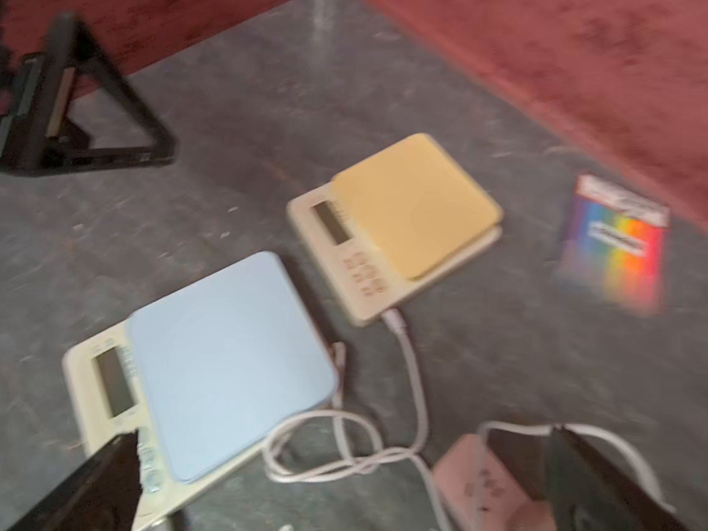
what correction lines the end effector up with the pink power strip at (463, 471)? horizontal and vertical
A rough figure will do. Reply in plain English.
Adjust 9 cm right and 19 cm down.
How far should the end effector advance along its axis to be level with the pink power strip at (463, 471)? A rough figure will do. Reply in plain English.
I'd say 13 cm.
